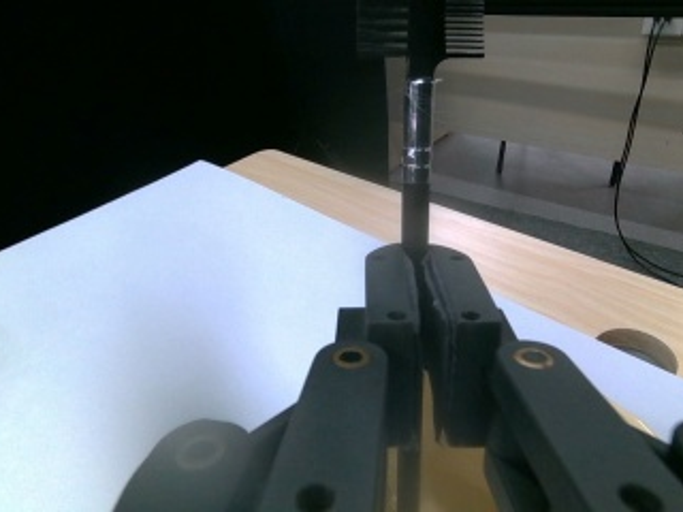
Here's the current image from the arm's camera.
[request] How far is point [291, 340] from me, looking through this camera?
[reply] 0.329 m
[request] What's the z-distance of point [323, 45] from the camera?
[reply] 1.188 m
[request] How far apart are point [291, 340] and point [553, 158] in real space, point to point?
[reply] 1.798 m
[request] I want to know how far point [553, 158] is from the camera.
[reply] 1.820 m
[request] Say which is more distant from the camera: point [20, 357] or point [681, 99].
[reply] point [681, 99]
[request] I want to know how far point [291, 105] is from the camera.
[reply] 1.175 m
